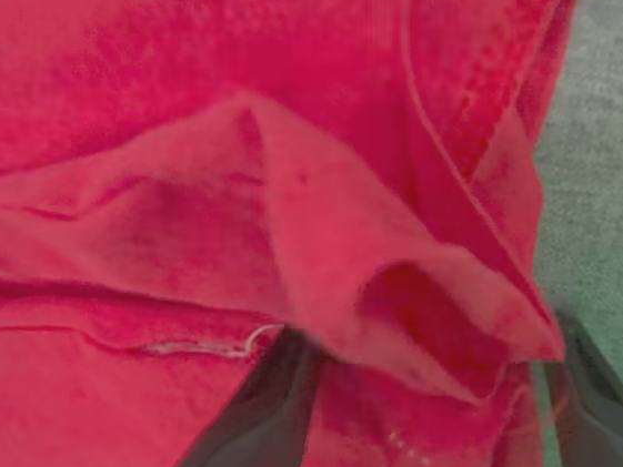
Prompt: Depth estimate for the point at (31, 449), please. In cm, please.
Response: 14 centimeters

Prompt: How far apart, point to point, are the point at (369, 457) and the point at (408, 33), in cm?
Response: 7 centimeters

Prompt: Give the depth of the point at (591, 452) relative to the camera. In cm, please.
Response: 7 centimeters

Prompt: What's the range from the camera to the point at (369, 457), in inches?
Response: 4 inches

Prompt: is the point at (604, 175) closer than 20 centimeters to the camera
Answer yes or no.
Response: yes

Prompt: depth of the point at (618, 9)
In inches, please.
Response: 3 inches

